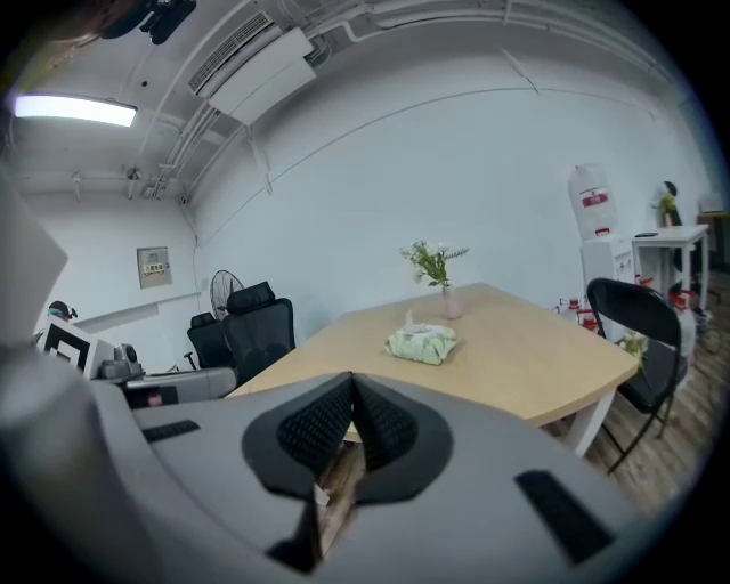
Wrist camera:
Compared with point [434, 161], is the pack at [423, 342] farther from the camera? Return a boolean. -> False
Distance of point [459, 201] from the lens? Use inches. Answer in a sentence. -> The camera sees point [459, 201] at a depth of 36.9 in.
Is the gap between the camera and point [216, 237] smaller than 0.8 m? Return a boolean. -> False
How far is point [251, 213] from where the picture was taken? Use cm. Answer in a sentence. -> Looking through the camera, point [251, 213] is about 157.1 cm away.
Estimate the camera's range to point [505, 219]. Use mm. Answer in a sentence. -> Point [505, 219] appears at a camera distance of 850 mm.
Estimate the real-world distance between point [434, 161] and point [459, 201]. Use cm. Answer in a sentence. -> Measured in 3D, the distance from point [434, 161] to point [459, 201] is 32.7 cm.
